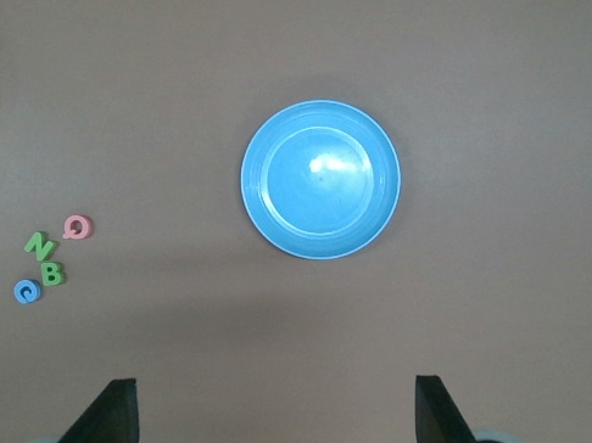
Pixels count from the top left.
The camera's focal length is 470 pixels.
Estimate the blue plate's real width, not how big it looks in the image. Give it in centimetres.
about 19.7 cm

